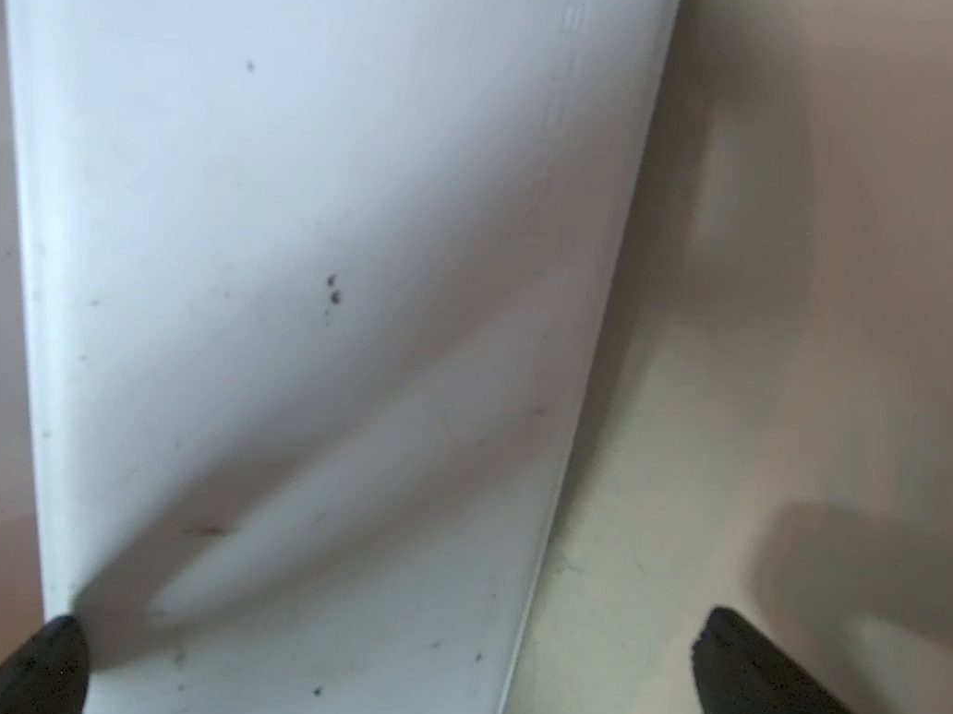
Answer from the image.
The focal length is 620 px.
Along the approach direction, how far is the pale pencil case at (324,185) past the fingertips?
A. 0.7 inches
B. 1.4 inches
A
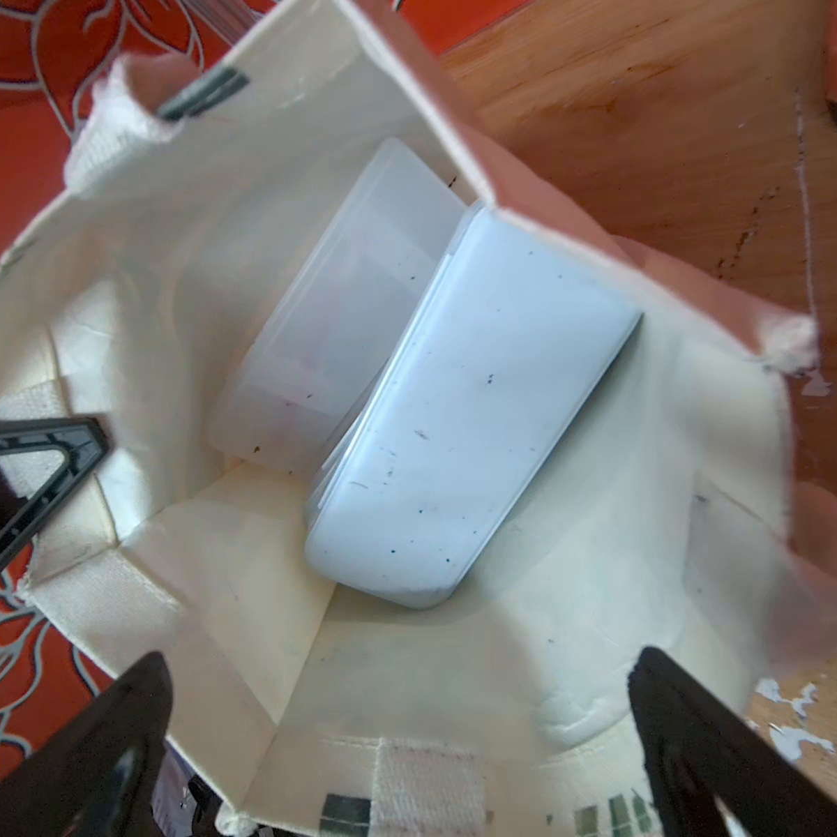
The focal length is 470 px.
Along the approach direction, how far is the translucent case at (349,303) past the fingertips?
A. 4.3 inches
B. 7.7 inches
B
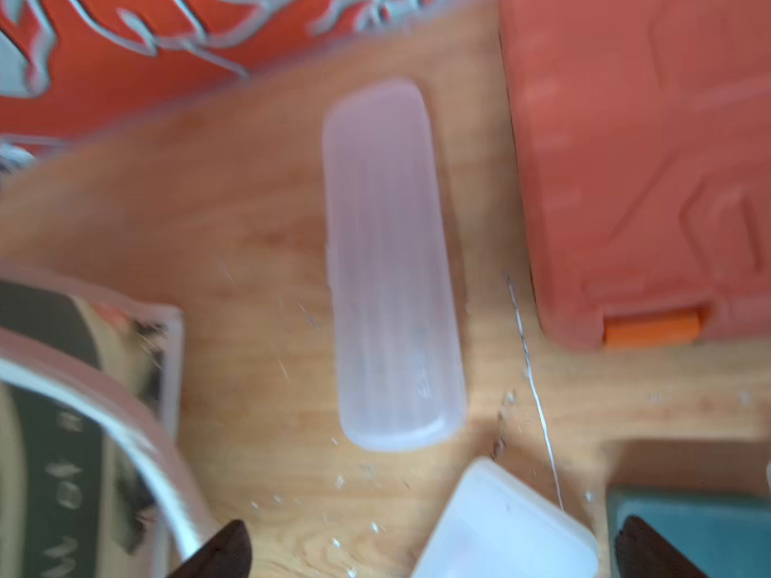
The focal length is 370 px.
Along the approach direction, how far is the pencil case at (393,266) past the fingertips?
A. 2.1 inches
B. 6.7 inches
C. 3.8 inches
B
